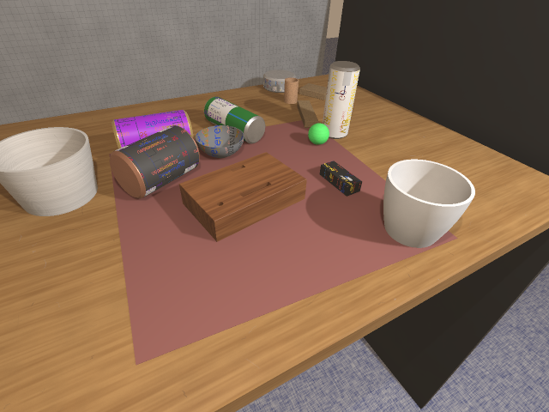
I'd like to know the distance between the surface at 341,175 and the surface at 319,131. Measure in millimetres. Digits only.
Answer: 127
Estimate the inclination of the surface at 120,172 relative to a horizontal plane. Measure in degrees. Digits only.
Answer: 90
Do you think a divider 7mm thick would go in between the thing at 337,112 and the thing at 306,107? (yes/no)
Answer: Yes
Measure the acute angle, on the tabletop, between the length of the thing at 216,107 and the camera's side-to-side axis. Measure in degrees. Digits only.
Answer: 46
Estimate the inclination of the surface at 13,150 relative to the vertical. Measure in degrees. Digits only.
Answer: 8
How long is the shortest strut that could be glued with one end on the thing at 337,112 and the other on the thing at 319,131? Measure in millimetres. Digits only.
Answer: 12
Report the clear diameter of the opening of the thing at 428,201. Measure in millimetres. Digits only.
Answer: 90
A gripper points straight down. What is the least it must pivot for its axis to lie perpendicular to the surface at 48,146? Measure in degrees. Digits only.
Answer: 82
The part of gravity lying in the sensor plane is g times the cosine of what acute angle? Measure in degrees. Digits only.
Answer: 39
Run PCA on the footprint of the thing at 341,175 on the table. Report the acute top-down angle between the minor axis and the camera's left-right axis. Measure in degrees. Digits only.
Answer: 32
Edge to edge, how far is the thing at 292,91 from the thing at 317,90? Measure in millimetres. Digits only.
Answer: 40
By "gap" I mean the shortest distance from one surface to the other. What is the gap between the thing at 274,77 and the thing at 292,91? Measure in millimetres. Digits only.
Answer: 40
